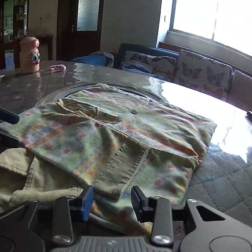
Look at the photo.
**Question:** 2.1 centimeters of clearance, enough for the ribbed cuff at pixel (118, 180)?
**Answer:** no

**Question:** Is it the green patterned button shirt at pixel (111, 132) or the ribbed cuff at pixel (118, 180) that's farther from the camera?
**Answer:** the green patterned button shirt

